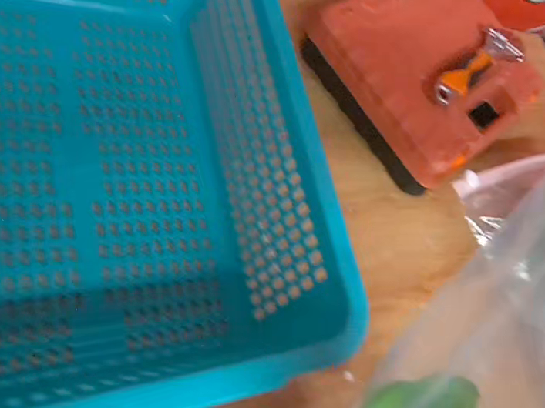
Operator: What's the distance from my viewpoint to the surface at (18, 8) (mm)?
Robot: 417 mm from the camera.
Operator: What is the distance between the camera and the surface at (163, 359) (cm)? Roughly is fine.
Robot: Roughly 34 cm.
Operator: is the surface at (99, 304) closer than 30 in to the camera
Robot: yep
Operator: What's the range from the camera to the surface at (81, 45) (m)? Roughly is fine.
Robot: About 0.43 m.
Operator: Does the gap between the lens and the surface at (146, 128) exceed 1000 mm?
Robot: nope
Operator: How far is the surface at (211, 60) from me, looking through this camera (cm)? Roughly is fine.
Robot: It's about 43 cm away.
